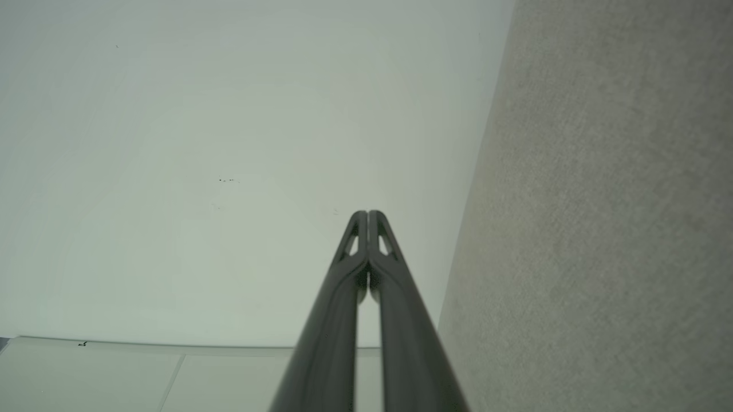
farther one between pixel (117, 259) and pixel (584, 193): pixel (117, 259)
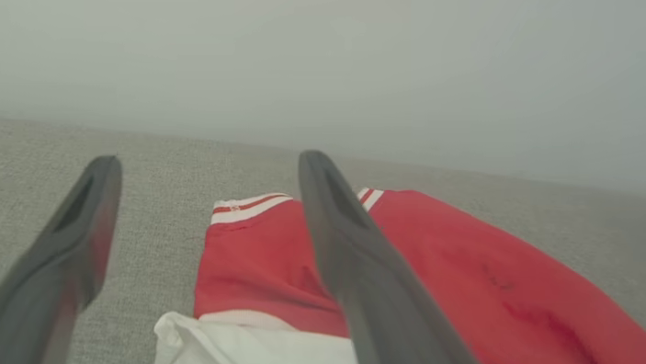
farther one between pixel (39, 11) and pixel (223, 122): pixel (223, 122)
